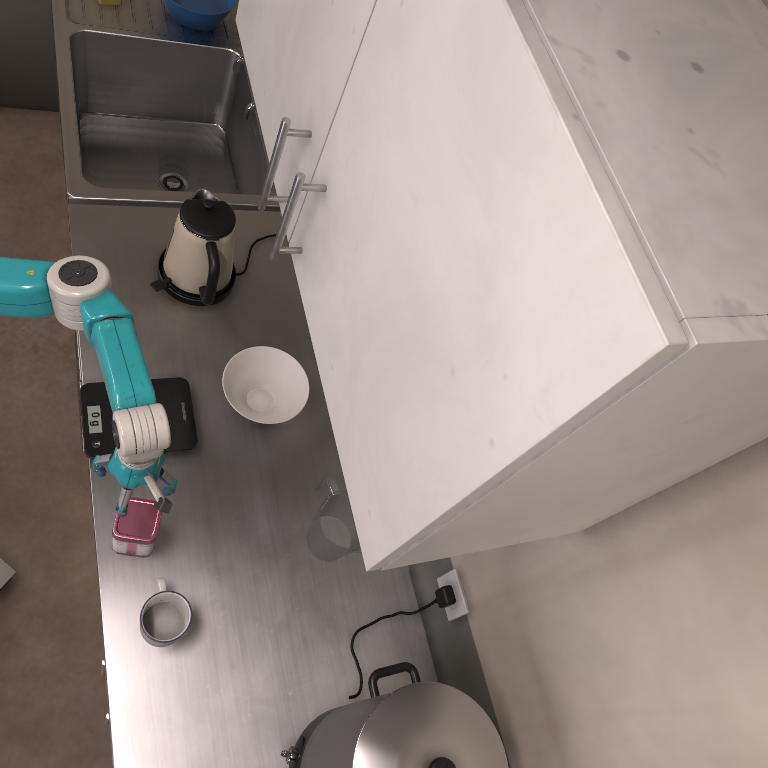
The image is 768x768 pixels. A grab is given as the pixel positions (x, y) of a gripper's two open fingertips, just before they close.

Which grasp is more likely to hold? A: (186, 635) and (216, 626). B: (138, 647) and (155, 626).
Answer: B

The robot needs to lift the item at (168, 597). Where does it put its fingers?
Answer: [[139, 604], [191, 602]]

